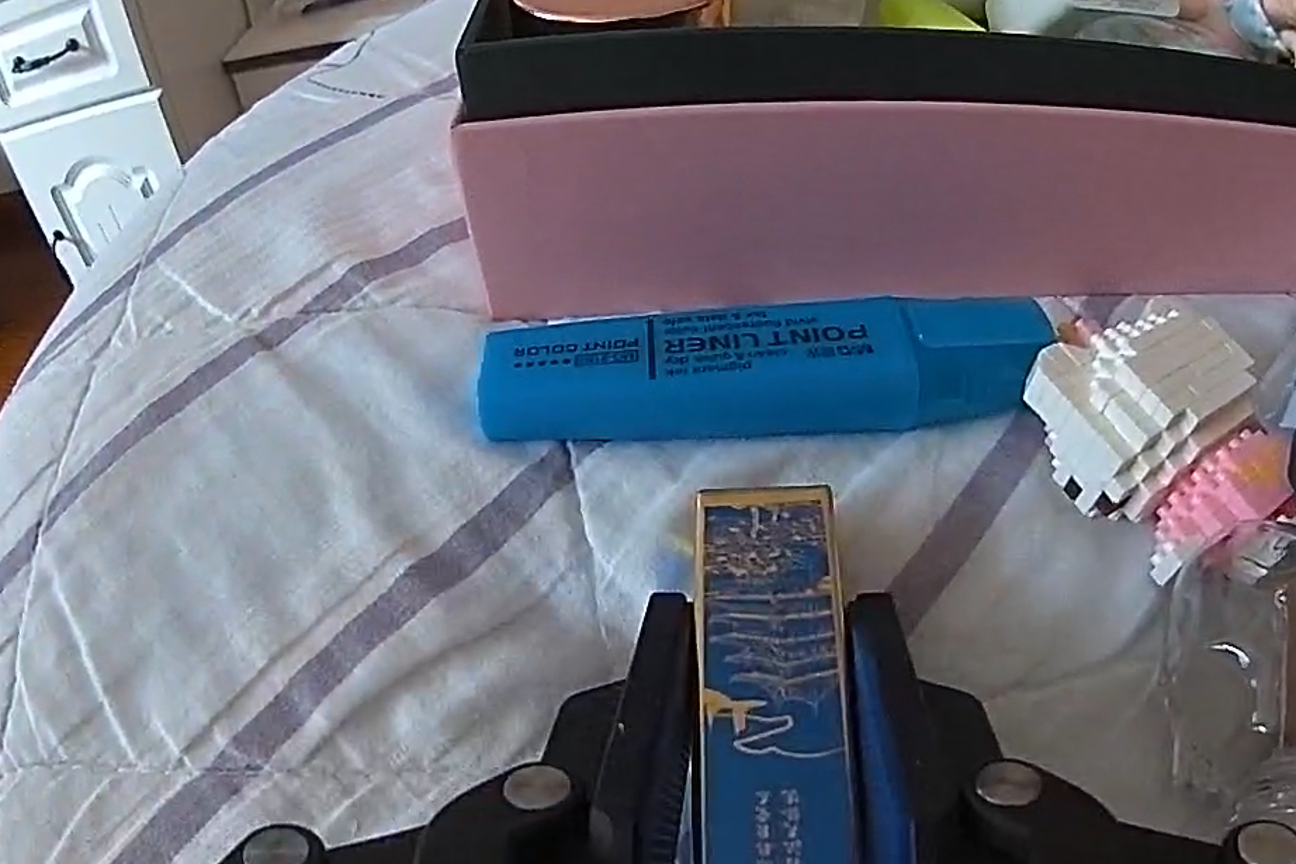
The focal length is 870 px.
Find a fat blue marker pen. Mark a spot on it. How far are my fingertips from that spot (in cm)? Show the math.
Where the fingertips would meet: pixel (759, 624), depth ≈ 13.1 cm
Fat blue marker pen: pixel (755, 371), depth ≈ 14.2 cm
Forward = object depth - fingertip depth = 14.2 - 13.1 = 1.1 cm
Right of the fingertips ≈ -0.1 cm
Down from the fingertips ≈ -3.9 cm
Straight-line distance = √(forward² + right² + down²) = √(1.1² + (-0.1)² + (-3.9)²) = 4.1 cm
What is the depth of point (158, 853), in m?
0.088
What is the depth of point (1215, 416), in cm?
12.5
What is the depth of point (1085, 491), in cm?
13.6
